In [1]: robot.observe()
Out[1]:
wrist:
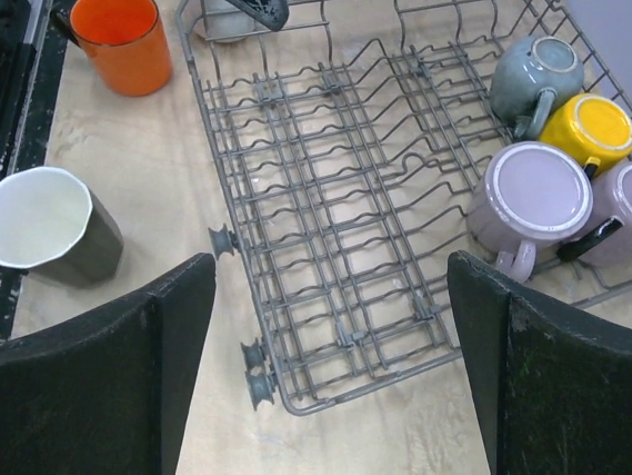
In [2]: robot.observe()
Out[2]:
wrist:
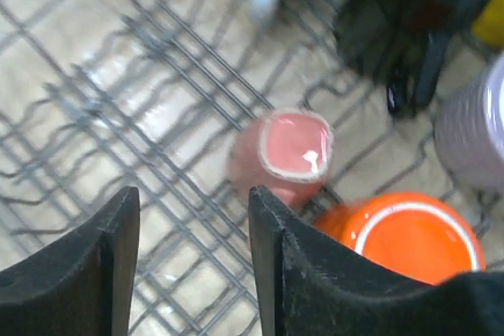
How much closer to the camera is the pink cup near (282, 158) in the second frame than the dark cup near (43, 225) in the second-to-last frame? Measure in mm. 106 mm
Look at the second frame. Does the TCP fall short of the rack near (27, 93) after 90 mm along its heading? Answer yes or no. Yes
